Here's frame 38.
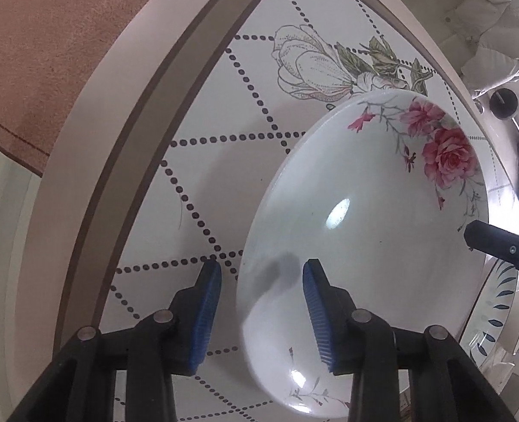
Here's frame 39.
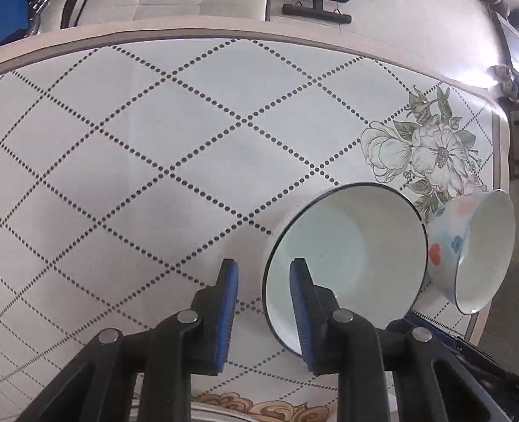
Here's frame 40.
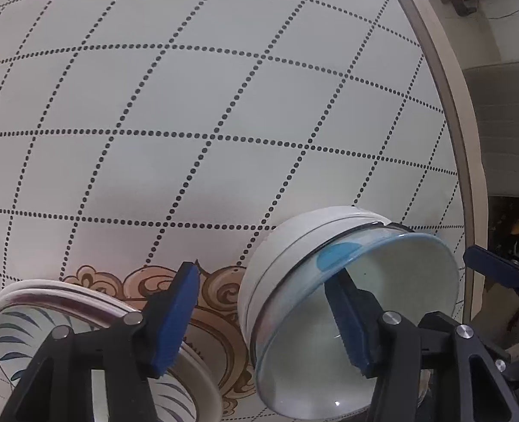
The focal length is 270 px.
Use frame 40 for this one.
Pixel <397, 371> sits 0.053 m from the camera.
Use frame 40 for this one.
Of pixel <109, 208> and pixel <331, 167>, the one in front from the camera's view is pixel <109, 208>.
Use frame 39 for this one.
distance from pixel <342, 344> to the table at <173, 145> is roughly 0.153 m
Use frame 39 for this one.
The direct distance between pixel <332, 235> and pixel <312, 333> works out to 0.098 m.
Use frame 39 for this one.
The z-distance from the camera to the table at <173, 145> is 0.166 m.
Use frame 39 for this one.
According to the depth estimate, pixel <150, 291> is 0.178 m from the camera.
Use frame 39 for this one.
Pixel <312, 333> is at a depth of 0.072 m.
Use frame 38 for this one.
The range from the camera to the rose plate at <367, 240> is 0.130 m.
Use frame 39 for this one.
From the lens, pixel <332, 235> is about 0.162 m away.
